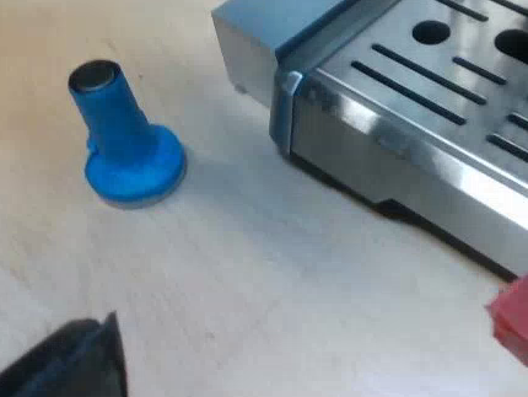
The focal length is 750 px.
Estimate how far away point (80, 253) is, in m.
0.371
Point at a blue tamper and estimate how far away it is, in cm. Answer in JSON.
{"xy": [135, 165], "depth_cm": 37.9}
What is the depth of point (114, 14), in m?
0.491
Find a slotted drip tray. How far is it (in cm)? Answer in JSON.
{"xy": [504, 73], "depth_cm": 34.7}
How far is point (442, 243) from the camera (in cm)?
35.7
